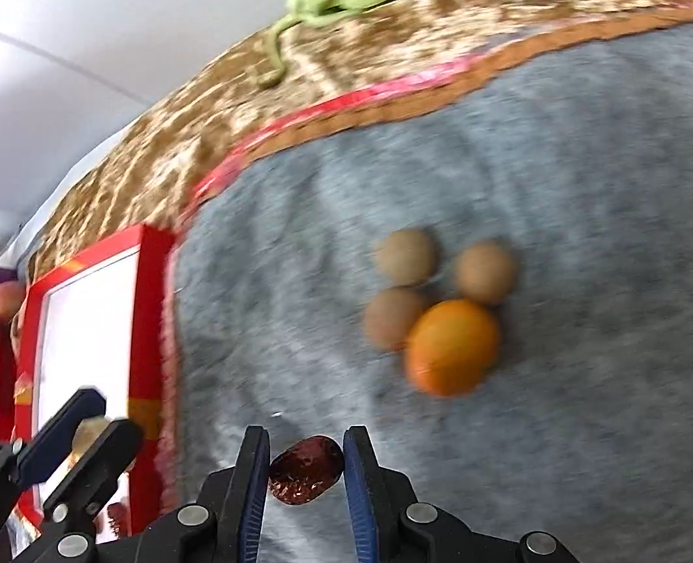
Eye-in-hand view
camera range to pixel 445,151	154 mm
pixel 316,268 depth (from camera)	186 mm
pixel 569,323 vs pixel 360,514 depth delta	43 mm
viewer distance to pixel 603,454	103 mm
